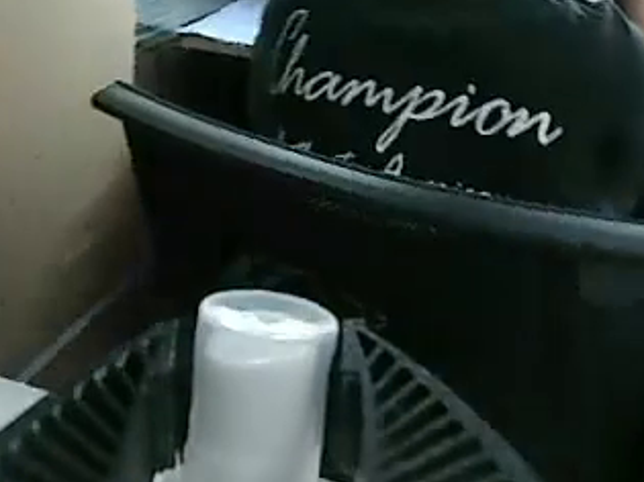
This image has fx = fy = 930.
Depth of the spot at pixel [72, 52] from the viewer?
1.238 metres
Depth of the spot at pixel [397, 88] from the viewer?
0.788 metres
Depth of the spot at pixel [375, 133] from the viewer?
0.795 metres
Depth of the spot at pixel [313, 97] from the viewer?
0.815 metres
